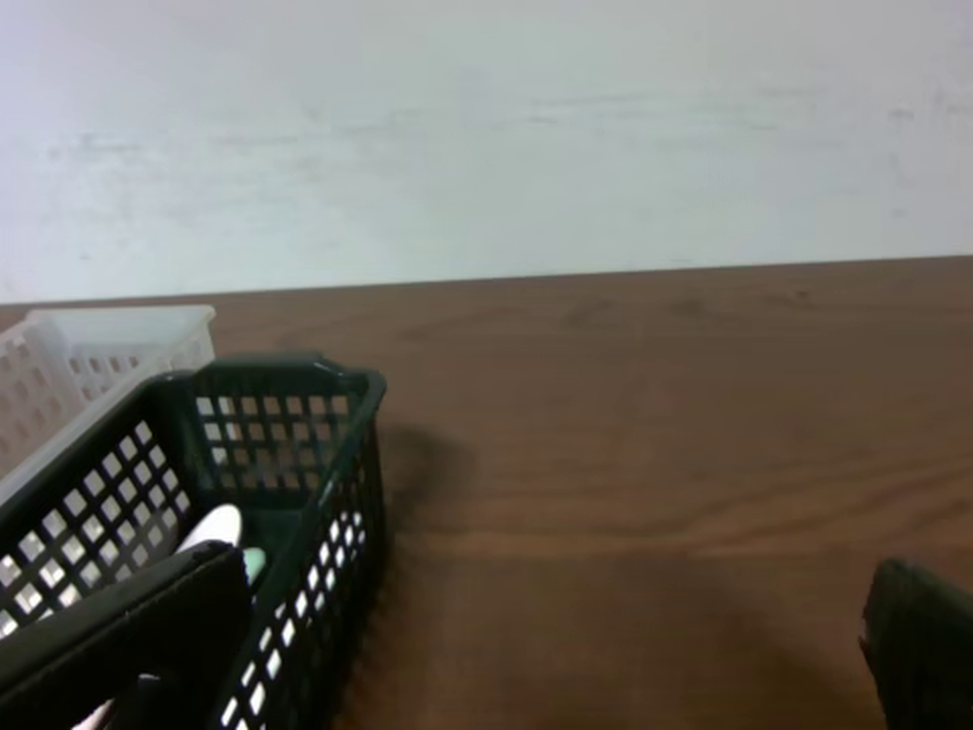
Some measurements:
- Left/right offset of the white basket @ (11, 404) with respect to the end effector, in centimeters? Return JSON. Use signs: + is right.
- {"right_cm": -30.6}
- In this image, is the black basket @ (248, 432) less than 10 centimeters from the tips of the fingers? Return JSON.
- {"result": false}
